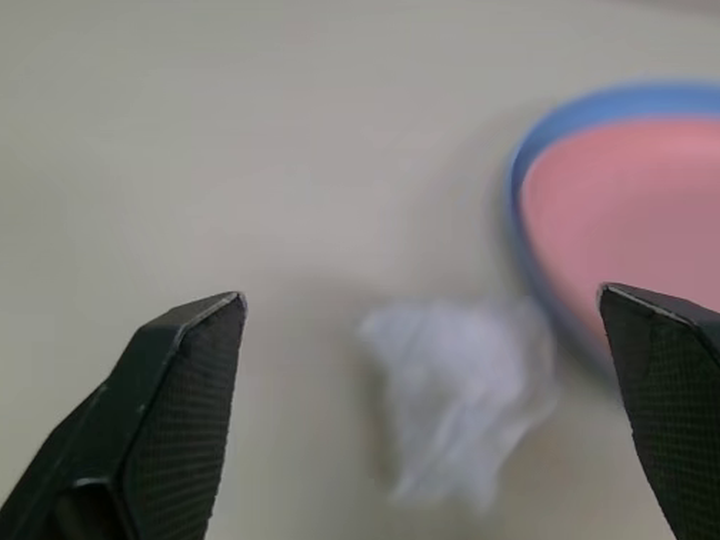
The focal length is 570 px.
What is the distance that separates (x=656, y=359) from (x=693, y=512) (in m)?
0.021

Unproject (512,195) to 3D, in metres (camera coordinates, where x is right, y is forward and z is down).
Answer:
(0.061, 0.227, -0.030)

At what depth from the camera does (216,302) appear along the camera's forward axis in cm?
9.0

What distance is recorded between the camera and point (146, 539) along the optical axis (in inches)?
2.43

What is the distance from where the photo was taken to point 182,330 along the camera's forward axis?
0.075 m

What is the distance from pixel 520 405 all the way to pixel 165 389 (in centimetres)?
11.2

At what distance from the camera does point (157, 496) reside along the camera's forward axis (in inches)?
2.54

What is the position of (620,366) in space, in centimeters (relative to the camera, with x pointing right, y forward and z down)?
(4.4, 9.5, 1.6)

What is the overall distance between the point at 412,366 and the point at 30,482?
0.121m

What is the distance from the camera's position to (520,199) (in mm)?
222

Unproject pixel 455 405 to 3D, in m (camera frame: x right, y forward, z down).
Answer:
(0.026, 0.156, 0.037)

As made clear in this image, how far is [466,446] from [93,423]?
11.0 centimetres

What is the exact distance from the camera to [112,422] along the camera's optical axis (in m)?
0.062

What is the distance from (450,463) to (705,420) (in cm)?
9.0

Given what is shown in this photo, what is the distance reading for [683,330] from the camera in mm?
75

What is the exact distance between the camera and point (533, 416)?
15.4cm

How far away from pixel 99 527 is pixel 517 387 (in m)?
0.120

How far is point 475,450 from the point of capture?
149 millimetres
